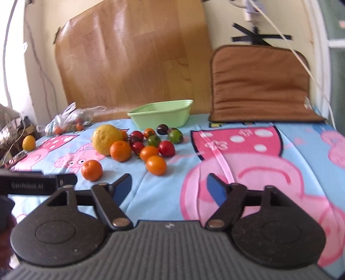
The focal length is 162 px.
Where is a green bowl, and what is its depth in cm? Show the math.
Position in the image: (161, 115)
Opposite edges: (130, 117), (189, 113)
Apparent size = √((189 − 130)² + (117 − 113)²) = 59 px
Physical size ≈ 15.9 cm
Depth = focal length × physical size ÷ apparent size = 162 × 15.9 ÷ 59 = 43.7 cm
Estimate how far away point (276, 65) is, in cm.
39.8
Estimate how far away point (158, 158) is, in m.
0.237
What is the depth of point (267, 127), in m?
0.319
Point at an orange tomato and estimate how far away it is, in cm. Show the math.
Position in the image: (156, 165)
Opposite edges: (145, 165), (167, 165)
Apparent size = 167 − 145 = 22 px
Physical size ≈ 3.3 cm
Depth = focal length × physical size ÷ apparent size = 162 × 3.3 ÷ 22 = 24.3 cm
